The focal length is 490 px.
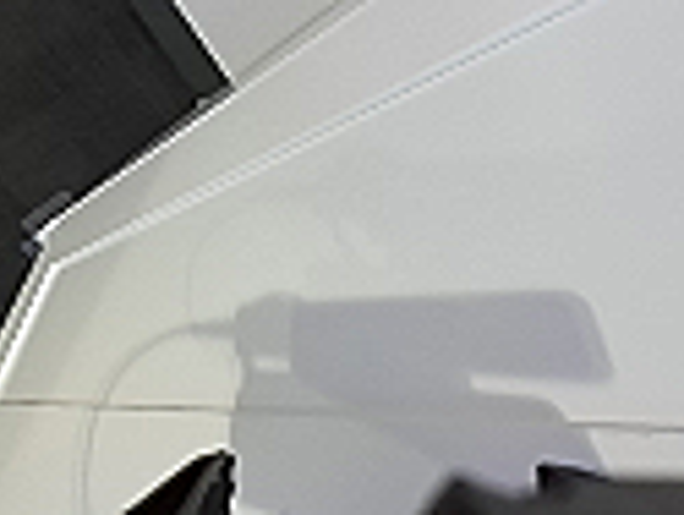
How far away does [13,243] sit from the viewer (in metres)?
0.747

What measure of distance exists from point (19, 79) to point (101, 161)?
188 millimetres

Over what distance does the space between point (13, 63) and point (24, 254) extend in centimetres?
33.8

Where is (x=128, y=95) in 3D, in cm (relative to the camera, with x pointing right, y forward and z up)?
(-43.6, 96.8, 33.1)

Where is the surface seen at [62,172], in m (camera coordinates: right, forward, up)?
(-0.499, 0.833, 0.153)

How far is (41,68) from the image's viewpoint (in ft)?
2.744

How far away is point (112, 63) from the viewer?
95.3 cm

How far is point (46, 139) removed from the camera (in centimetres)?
82.1

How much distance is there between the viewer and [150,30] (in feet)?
3.429

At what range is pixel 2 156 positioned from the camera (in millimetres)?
758

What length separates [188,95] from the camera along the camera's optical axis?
109.2cm

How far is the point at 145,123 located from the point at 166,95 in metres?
0.097

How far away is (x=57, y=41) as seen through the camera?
0.870 metres

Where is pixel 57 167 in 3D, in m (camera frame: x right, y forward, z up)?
(-0.505, 0.826, 0.162)

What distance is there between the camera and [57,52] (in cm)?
86.6
